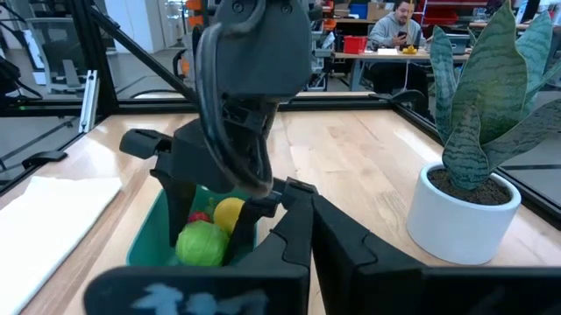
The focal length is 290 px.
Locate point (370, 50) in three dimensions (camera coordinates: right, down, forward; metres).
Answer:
(0.900, -1.108, 2.852)

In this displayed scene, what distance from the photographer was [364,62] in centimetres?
293.4

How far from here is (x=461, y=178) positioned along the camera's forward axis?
0.30 metres

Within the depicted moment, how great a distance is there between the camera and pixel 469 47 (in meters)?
2.77

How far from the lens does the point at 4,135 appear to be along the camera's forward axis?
2.48 metres

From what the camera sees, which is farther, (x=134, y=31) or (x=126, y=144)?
(x=134, y=31)

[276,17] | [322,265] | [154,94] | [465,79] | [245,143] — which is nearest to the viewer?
[322,265]

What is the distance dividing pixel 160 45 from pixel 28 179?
5186 millimetres

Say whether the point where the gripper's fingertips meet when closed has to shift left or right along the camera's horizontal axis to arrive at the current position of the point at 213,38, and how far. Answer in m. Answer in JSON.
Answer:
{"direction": "left", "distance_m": 0.038}

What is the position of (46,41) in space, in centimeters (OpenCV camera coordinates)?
(-246.9, -123.6, 292.1)

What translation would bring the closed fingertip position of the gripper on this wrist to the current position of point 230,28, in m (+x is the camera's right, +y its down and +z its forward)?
(-0.038, -0.090, 0.044)

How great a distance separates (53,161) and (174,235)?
364 millimetres

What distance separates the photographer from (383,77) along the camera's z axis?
2.93m

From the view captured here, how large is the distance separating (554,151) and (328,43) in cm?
255.9

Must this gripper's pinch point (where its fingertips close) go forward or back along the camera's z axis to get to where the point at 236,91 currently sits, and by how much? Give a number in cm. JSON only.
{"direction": "forward", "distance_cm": 5.5}

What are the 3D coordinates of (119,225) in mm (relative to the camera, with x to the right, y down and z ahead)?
(-201, 82, 346)

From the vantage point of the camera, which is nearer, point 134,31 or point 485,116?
point 485,116

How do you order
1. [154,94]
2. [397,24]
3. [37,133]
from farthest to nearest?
[397,24] → [37,133] → [154,94]

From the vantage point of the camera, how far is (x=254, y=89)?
163 mm

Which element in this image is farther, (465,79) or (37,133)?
(37,133)

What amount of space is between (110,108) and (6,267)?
1.695ft

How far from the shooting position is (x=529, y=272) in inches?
1.32

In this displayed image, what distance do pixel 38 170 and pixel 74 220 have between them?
0.21 m

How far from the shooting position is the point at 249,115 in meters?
0.20

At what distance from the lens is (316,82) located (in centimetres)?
268.4

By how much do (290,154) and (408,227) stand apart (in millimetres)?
248

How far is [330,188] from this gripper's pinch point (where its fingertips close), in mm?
332
